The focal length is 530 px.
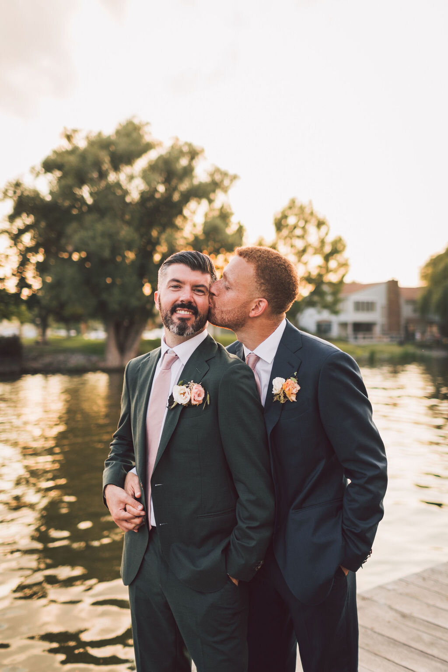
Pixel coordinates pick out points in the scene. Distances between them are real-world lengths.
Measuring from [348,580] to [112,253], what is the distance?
30.1 meters

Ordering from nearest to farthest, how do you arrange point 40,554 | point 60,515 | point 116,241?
point 40,554 < point 60,515 < point 116,241

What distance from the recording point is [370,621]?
12.3ft

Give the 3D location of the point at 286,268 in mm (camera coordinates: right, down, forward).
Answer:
(301, -322, 2547)

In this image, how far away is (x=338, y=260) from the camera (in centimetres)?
5197

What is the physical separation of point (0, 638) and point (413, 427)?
12.0 m

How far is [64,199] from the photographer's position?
1227 inches

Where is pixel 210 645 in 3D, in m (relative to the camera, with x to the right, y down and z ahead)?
(-0.06, 1.29, 2.22)

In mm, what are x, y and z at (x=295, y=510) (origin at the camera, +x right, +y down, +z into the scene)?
(314, 769, 2346)

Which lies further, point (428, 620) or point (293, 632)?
point (428, 620)

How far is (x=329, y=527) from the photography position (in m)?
2.33

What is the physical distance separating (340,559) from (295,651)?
2.85ft

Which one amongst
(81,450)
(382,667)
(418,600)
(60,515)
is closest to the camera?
(382,667)

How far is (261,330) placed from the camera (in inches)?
102

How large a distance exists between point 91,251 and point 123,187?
17.0 ft

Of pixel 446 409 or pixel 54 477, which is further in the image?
pixel 446 409

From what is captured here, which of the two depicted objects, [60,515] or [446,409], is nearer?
[60,515]

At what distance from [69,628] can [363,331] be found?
7116 centimetres

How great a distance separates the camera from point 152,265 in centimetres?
3234

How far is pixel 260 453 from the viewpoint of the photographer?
2291 mm

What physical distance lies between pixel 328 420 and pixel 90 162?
31.3 metres

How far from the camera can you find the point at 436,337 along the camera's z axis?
63781 mm

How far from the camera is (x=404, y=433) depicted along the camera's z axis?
13.5 meters
